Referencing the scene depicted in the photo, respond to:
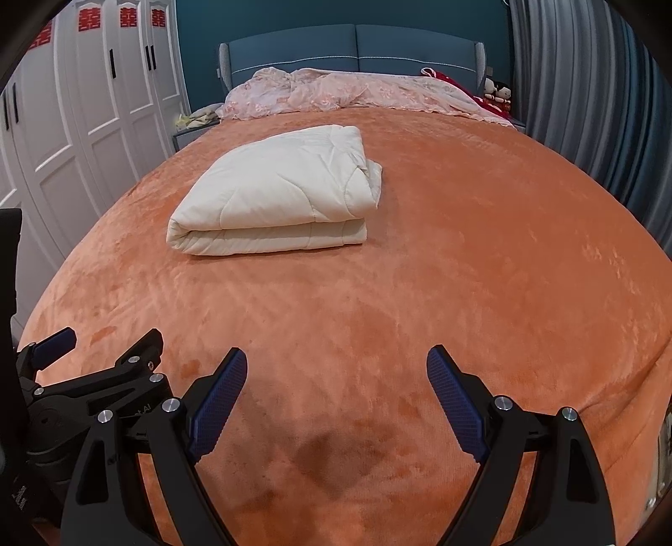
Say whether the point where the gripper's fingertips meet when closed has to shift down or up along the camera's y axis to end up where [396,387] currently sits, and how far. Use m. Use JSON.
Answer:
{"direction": "down", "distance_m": 0.045}

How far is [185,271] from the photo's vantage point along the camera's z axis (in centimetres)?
29.3

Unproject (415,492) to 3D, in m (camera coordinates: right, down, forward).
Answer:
(0.053, 0.145, 0.132)

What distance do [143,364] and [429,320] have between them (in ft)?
0.728

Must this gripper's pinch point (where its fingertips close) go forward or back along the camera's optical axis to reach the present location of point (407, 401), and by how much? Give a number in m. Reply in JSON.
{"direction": "forward", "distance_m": 0.052}

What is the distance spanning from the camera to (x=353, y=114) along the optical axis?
3.303 ft

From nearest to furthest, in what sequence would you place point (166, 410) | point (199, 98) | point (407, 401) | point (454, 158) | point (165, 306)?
point (166, 410)
point (407, 401)
point (165, 306)
point (454, 158)
point (199, 98)

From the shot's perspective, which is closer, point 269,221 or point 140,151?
point 269,221

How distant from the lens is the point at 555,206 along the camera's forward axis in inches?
15.47

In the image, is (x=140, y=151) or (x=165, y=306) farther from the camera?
(x=140, y=151)

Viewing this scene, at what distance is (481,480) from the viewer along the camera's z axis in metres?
0.045

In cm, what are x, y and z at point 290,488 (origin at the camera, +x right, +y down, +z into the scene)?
(-3.4, 14.4, 13.8)

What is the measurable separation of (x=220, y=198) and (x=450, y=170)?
0.462 metres

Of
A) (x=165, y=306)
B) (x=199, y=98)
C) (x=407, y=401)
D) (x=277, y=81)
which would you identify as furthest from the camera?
(x=199, y=98)

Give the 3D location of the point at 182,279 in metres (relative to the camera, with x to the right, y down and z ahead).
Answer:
(-0.193, -0.005, 0.283)

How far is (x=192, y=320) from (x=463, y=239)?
335 mm

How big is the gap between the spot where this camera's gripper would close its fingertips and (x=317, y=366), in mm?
82

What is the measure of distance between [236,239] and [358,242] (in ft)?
0.471

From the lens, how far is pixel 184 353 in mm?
208

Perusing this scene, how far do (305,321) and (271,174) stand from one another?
0.519ft

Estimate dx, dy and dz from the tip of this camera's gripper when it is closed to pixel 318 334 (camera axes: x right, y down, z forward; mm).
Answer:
(-18, 8, 94)

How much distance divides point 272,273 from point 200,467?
0.686 ft

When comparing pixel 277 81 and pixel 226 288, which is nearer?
pixel 226 288

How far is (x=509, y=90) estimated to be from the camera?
53.59 inches

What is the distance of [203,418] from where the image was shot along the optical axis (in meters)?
0.070

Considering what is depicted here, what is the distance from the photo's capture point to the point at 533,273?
0.261 metres

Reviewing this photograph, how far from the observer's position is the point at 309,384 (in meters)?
0.193
